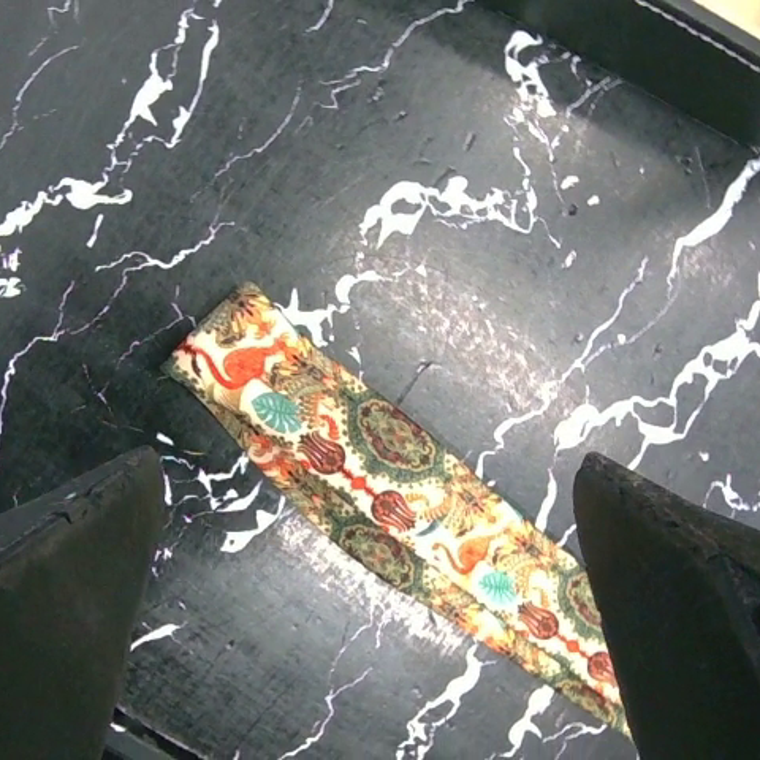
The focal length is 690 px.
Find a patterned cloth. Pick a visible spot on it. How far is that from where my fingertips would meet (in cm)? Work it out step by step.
Where the fingertips would meet: at (366, 468), depth: about 14.9 cm
Patterned cloth: at (372, 482), depth: about 23.4 cm
Forward = object depth - fingertip depth = 23.4 - 14.9 = 8.5 cm
Right of the fingertips: about 0.1 cm
Down from the fingertips: about 1.5 cm
Distance = sqrt(forward^2 + right^2 + down^2) = sqrt(8.5^2 + 0.1^2 + 1.5^2) = 8.6 cm
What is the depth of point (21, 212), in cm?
22.4
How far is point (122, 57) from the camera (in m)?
0.224
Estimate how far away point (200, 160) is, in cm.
23.1
